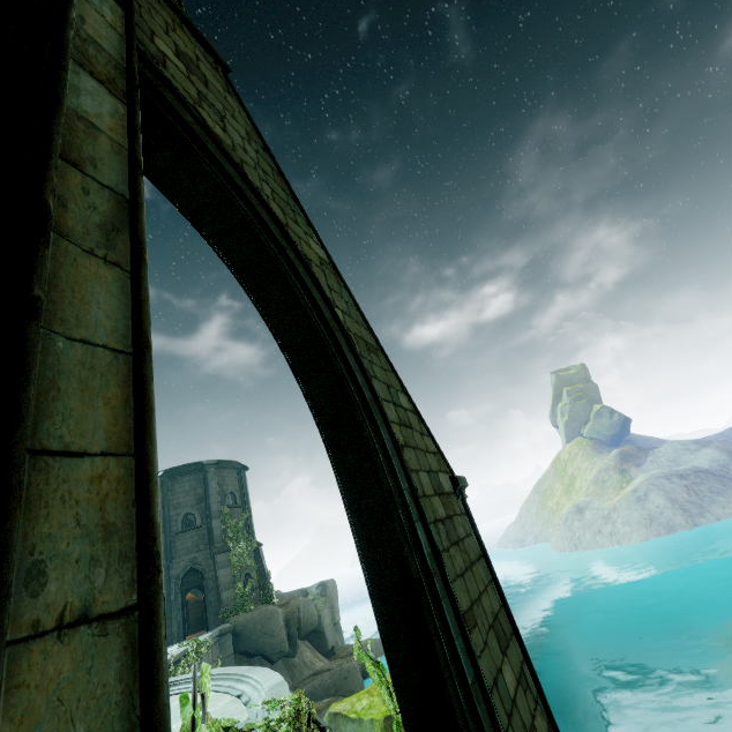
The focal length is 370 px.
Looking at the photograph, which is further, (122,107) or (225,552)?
(225,552)

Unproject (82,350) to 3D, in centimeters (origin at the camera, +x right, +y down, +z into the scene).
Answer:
(-115, -6, 150)

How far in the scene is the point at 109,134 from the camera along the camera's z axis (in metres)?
2.28

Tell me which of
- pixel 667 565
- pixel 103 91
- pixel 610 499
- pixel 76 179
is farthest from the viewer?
pixel 610 499

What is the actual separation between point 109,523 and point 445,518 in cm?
395

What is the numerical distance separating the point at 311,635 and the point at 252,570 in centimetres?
636

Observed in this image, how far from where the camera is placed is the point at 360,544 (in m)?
3.84

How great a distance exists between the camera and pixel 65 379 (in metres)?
1.39

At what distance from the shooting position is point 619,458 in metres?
43.9

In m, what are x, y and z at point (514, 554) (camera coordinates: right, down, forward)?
(22.71, 28.90, 56.52)

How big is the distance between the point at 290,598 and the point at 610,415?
58703 mm

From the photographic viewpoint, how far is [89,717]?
1029 mm

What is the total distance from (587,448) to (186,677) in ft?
212

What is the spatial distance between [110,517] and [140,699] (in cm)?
56

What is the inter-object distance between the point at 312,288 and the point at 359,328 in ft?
3.16

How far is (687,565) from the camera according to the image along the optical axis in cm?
2779

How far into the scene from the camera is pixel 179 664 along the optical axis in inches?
492

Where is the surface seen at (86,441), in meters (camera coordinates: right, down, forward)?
(-1.02, 0.28, 1.35)

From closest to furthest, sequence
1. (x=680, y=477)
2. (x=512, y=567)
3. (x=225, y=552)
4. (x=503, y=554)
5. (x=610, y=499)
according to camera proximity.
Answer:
1. (x=225, y=552)
2. (x=680, y=477)
3. (x=610, y=499)
4. (x=512, y=567)
5. (x=503, y=554)

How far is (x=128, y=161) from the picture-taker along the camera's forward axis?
232 cm

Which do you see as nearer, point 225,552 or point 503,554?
point 225,552

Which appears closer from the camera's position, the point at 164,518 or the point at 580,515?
the point at 164,518

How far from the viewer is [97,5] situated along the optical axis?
289cm
